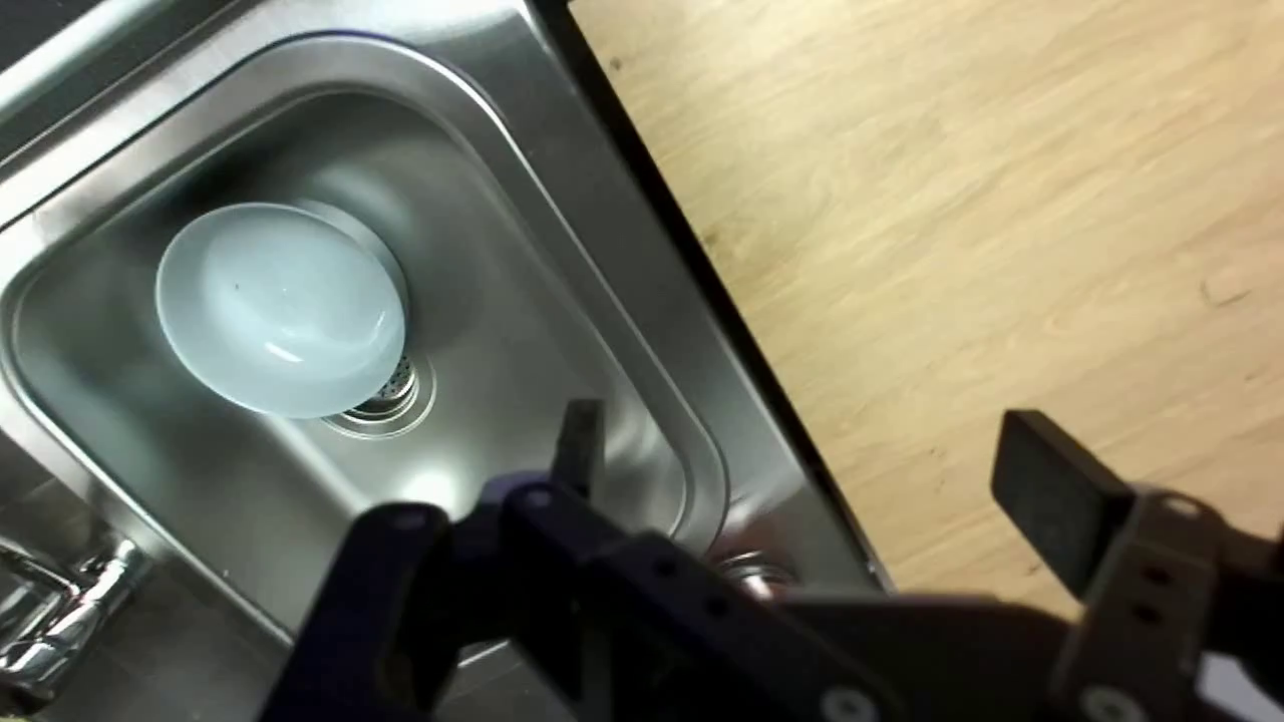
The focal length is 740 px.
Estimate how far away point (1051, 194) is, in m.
0.487
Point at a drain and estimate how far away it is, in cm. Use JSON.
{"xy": [389, 412], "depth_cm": 66.2}
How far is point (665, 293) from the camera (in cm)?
48.8
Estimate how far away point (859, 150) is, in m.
0.465
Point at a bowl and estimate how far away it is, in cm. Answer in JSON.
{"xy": [278, 294], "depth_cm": 61.8}
